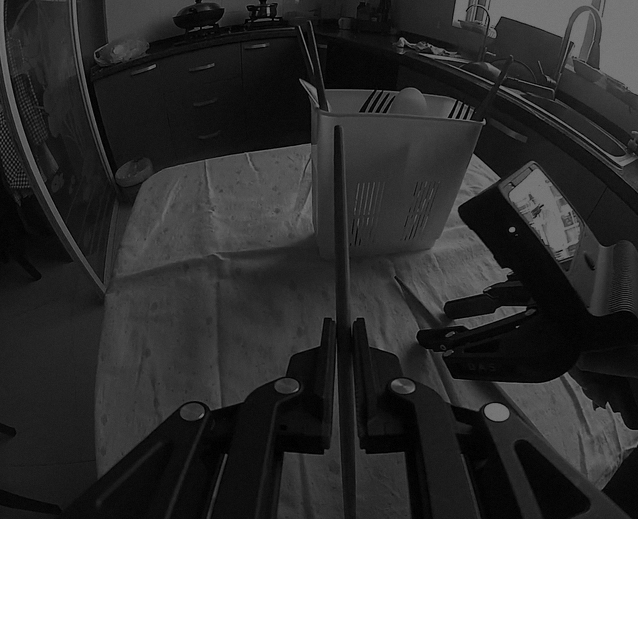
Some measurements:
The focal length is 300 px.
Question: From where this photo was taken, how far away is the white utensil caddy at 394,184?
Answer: 9.6in

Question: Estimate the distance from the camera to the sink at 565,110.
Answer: 27.5in

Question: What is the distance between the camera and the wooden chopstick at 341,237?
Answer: 5.9in

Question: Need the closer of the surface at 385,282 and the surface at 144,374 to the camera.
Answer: the surface at 144,374

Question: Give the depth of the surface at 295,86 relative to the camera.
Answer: 65.2in

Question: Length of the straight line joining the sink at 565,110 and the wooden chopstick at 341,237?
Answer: 44.8in

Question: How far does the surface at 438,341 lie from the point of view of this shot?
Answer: 8.4in

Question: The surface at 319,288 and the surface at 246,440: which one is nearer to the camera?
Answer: the surface at 246,440

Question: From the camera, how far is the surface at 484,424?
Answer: 2.4in

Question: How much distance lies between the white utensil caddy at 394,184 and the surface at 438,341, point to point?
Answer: 5.3in

